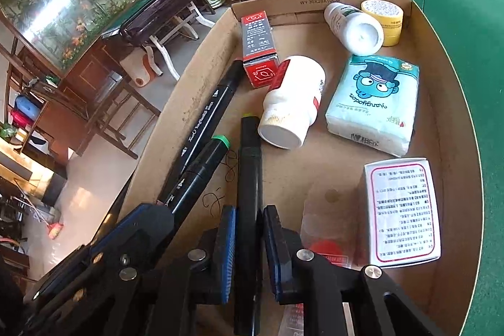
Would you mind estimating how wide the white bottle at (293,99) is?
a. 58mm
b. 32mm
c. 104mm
b
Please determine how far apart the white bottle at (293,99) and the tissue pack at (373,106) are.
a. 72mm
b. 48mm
b
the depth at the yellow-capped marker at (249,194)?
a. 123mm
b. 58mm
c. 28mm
a
